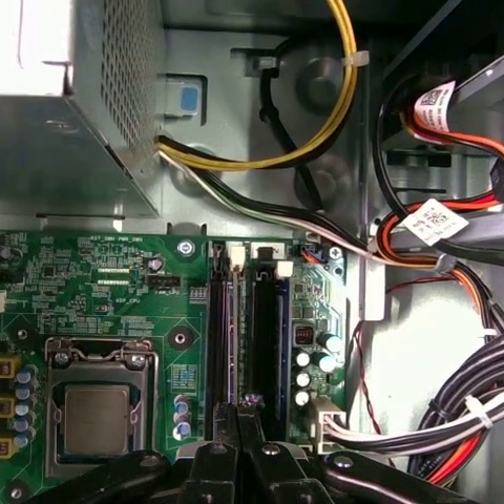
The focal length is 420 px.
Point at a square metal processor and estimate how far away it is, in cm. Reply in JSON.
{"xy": [97, 431], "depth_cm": 19.2}
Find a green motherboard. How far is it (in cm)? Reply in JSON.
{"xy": [42, 356], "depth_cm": 19.7}
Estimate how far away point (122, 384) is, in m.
0.194
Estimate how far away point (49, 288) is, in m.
0.199
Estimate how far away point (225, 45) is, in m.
0.216
